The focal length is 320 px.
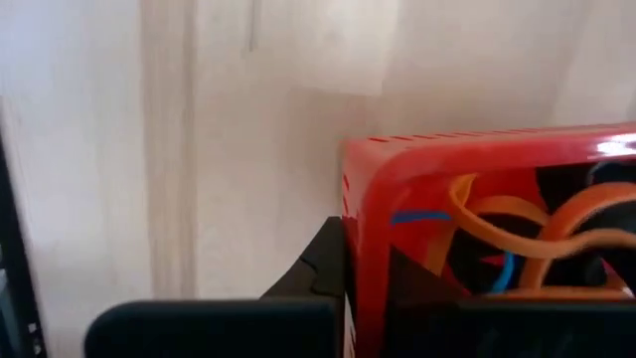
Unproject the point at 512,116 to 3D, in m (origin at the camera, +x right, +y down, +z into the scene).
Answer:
(0.107, -0.033, 0.174)

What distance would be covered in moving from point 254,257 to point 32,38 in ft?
0.496

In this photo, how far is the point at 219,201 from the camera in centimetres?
17.8

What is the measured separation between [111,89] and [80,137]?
0.031m

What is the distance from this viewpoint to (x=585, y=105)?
175 mm

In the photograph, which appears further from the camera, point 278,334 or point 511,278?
point 511,278

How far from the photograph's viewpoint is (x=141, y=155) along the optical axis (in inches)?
6.56

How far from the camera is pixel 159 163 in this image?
0.553 ft

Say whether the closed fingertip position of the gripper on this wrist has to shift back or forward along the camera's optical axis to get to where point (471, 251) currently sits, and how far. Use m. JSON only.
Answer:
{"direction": "forward", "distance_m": 0.022}

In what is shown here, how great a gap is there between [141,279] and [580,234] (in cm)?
21.5

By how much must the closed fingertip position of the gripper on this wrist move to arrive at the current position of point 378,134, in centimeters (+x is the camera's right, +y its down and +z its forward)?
(2.2, -4.1, 6.3)

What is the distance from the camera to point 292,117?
6.49 inches

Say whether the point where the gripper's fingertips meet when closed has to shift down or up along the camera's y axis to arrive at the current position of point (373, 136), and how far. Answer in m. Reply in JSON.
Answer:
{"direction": "up", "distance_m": 0.040}

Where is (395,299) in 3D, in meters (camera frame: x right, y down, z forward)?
(0.015, 0.023, 0.060)

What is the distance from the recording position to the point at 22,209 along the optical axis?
0.567 feet

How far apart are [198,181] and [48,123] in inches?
3.01

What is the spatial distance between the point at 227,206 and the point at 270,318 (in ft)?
0.498

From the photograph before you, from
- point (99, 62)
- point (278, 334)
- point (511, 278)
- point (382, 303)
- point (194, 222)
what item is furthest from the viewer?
point (194, 222)

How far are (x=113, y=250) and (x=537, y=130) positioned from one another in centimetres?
24.8

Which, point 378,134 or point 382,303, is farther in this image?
point 378,134

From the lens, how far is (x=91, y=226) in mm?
178

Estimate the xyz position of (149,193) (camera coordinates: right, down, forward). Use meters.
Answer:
(-0.090, 0.008, 0.174)

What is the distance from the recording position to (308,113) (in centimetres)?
16.5

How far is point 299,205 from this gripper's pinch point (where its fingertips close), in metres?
0.076

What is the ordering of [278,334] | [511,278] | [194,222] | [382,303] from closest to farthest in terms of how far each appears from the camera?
1. [278,334]
2. [382,303]
3. [511,278]
4. [194,222]

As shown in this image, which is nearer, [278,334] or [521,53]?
[278,334]

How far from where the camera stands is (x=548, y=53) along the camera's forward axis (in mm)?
164
